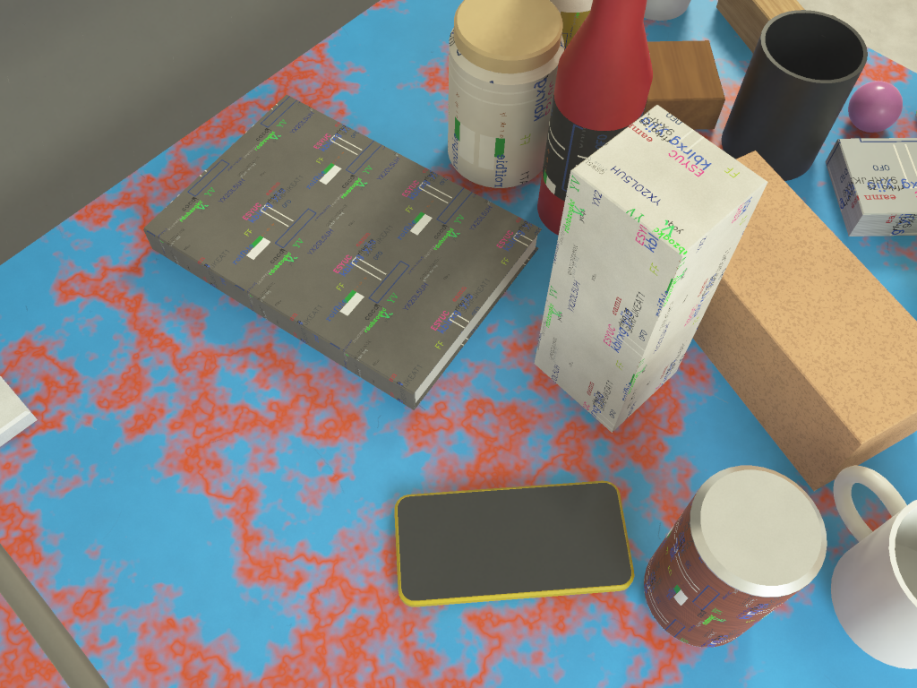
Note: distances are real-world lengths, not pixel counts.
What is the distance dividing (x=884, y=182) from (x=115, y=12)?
0.619m

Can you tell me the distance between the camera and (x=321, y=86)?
2.429ft

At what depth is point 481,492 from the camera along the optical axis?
1.819 feet

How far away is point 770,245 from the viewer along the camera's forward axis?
1.875 feet

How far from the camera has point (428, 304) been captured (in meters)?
0.605

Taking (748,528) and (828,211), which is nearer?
(748,528)

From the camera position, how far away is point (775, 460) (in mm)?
578

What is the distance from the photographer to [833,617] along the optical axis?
1.731ft

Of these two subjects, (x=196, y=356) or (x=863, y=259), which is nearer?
(x=196, y=356)

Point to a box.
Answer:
(811, 339)

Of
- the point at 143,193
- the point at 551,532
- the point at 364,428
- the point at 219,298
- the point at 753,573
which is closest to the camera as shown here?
the point at 753,573

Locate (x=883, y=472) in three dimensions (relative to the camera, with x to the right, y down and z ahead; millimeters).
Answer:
(275, 83, 575)

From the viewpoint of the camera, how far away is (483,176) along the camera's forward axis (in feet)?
2.205

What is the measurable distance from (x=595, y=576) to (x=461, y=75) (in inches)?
13.33

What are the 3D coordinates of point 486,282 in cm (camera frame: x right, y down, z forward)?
(2.0, -4.2, 61.5)

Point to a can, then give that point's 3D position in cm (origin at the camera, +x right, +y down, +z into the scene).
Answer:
(734, 555), at (13.1, 10.0, 42.1)

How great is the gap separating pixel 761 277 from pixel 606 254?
150mm

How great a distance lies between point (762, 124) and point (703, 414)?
0.227 metres

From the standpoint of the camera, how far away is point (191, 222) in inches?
25.05
